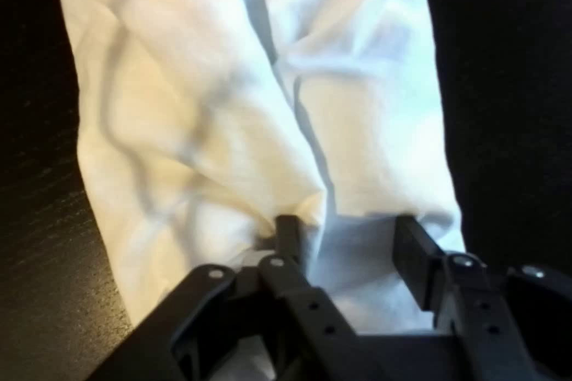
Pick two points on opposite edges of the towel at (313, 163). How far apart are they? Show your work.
Actual size ≈ 15.0 cm
Edges: (79, 163), (446, 163)
Apparent size = 446 − 79 = 367 px
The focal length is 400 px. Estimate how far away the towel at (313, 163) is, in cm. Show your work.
Distance from the camera = focal length × actual size / apparent size = 400 × 15.0 / 367 = 16.3 cm
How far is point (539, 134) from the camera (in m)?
0.19
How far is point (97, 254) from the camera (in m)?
0.20
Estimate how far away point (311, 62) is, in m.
0.16
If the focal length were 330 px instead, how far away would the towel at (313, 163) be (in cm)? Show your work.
Distance from the camera = focal length × actual size / apparent size = 330 × 15.0 / 367 = 13.5 cm
